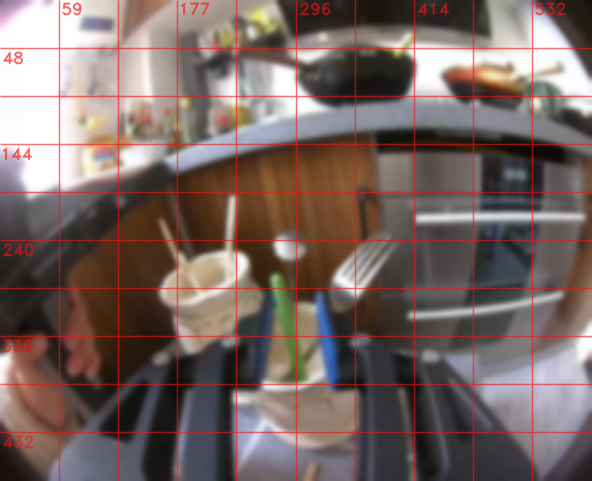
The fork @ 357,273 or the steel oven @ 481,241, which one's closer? the fork
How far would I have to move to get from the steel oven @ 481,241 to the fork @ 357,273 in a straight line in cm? 38.2 centimetres
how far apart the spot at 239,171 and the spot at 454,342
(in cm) 67.2 centimetres
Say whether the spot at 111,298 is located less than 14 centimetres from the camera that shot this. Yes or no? no
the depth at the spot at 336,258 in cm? 45.1 centimetres
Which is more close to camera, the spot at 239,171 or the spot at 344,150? the spot at 344,150
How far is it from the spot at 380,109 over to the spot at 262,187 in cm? 26.3 centimetres
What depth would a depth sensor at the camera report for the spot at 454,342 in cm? 44.7 centimetres
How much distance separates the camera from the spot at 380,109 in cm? 28.8 centimetres
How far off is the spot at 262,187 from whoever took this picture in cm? 43.6 centimetres
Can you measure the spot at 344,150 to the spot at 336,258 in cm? 21.0 centimetres
